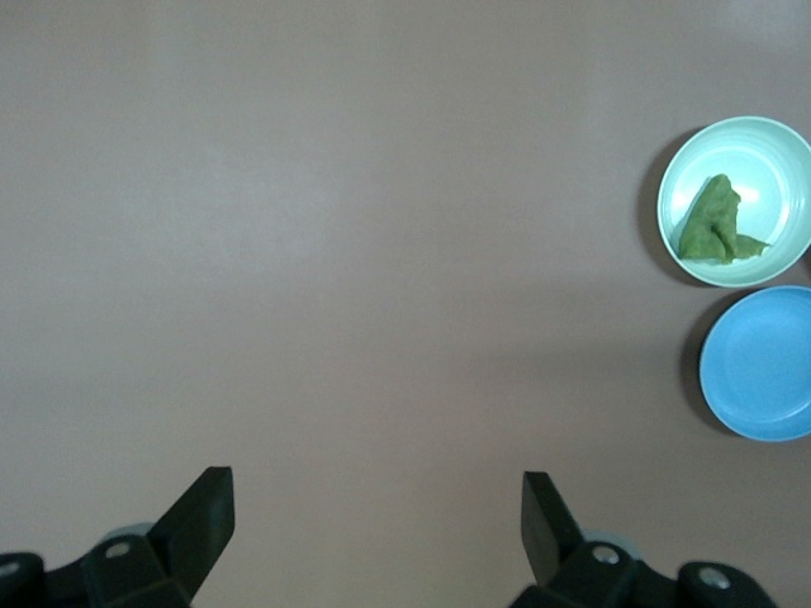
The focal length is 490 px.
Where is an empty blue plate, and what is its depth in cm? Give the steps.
Pixel: (759, 362)
Opposite edges: (754, 293), (754, 440)
Span in pixels = 440 - 293 = 147 px
Real span ≈ 18.7 cm
Distance = focal length · real span / span in pixels = 490 · 18.7 / 147 = 62.3 cm
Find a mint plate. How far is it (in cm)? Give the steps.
Pixel: (772, 150)
Opposite edges: (733, 118), (733, 286)
Span in pixels = 286 - 118 = 168 px
Real span ≈ 19.8 cm
Distance = focal length · real span / span in pixels = 490 · 19.8 / 168 = 57.8 cm
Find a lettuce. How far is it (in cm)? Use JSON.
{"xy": [717, 226], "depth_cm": 58.3}
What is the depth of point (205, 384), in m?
0.630
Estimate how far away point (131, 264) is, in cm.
61.1
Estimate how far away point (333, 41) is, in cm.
57.9
